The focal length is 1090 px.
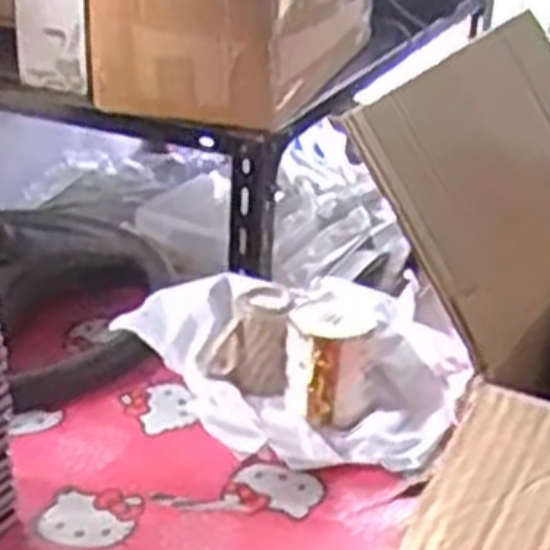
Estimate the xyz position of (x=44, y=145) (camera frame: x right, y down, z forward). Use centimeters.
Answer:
(-33.1, -18.6, 156.5)

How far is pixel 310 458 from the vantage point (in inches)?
36.55

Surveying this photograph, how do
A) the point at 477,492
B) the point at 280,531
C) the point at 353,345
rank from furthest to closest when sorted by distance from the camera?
the point at 353,345, the point at 280,531, the point at 477,492

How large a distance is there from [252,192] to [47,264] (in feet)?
0.766

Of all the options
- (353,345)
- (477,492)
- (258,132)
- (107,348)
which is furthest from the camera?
(258,132)

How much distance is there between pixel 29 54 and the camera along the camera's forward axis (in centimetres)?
129.4

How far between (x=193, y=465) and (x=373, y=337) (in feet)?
0.638

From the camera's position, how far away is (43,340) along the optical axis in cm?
111.3

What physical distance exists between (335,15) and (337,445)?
57.5 cm

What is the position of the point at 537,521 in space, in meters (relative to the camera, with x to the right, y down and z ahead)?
(0.111, 0.104, 0.459)

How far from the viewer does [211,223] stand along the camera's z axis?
4.825 feet

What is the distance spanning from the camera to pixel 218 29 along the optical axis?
1126 millimetres

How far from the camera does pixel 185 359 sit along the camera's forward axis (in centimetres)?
105.7

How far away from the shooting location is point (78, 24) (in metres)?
1.242

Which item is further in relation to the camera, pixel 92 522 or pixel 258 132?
pixel 258 132

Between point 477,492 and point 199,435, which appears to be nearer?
point 477,492

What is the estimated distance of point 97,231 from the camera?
1.218 metres

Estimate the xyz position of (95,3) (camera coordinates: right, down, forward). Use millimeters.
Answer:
(-198, -298, 1207)

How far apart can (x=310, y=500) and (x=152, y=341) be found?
26.1 cm

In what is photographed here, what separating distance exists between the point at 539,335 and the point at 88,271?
2.210 feet

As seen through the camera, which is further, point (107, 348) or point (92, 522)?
point (107, 348)

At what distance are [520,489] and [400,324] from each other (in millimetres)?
610

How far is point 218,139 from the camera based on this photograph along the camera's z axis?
120.1 cm
